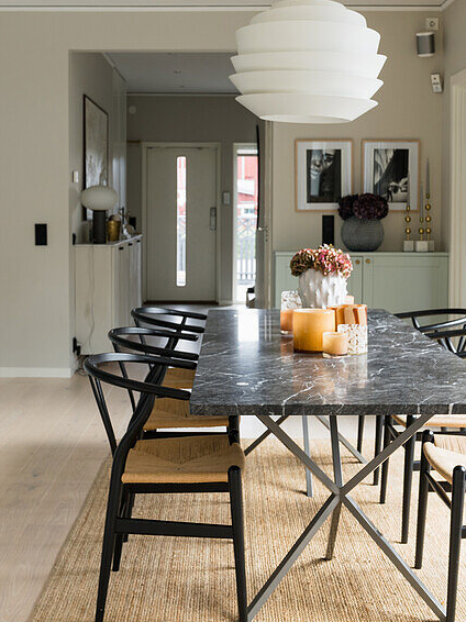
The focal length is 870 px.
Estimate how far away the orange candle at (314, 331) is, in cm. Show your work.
Opposite edges: (314, 308), (314, 352)
Physical size ≈ 15.7 cm
Size in pixels = 352 - 308 = 44 px
Distance = focal length · physical size / size in pixels = 870 · 15.7 / 44 = 310.4 cm
